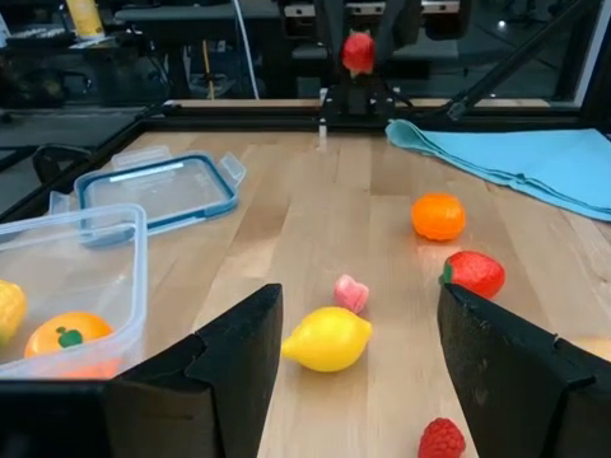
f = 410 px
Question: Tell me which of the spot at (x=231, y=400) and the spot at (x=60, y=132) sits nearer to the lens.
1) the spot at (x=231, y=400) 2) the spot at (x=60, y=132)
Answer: 1

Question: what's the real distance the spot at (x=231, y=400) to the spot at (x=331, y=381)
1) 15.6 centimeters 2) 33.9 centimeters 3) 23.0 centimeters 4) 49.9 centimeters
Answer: 3

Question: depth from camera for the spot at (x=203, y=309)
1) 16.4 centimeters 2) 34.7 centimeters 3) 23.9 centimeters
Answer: 2

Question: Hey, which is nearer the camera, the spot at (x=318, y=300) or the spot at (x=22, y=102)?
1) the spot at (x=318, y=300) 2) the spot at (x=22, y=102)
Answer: 1

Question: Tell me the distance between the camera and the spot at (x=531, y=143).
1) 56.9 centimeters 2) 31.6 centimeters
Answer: 1

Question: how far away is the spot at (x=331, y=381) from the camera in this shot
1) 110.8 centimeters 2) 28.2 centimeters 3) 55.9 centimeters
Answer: 2

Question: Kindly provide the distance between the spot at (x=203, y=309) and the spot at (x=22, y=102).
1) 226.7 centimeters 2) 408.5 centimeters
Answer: 2

